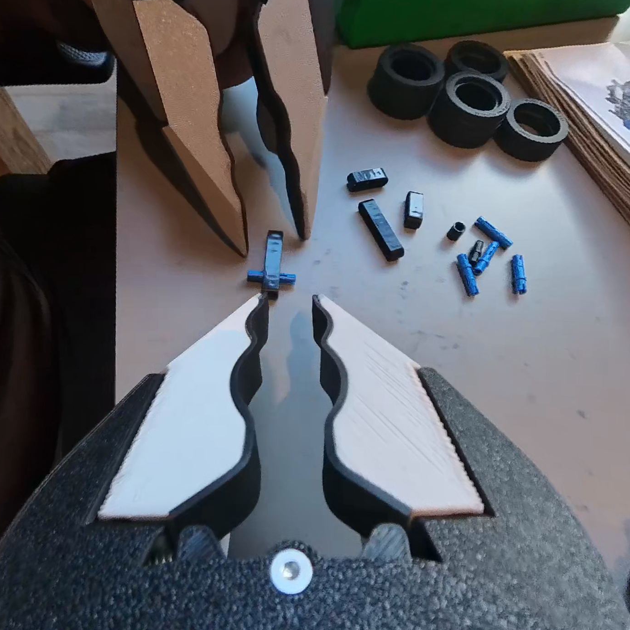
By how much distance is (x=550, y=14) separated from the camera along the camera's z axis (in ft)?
1.06

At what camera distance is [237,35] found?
175mm

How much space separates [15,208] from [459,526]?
14.54 inches

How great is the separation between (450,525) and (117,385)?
0.464 ft

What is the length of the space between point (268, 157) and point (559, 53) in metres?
0.23

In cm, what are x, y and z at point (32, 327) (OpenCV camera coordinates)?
(-17.7, 0.9, 21.9)

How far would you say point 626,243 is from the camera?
9.25 inches

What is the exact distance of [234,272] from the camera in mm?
186

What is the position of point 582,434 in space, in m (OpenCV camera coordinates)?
(0.123, 0.057, 0.176)

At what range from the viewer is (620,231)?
238 millimetres

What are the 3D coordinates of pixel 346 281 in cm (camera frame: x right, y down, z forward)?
(1.5, -1.6, 19.4)

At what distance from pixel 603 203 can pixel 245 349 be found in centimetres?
26.0

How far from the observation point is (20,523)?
2.20 inches

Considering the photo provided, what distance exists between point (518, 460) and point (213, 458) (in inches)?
2.38

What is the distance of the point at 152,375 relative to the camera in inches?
3.57

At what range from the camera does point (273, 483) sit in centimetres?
14.5

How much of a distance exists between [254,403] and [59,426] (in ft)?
0.47

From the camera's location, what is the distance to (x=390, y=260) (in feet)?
0.66
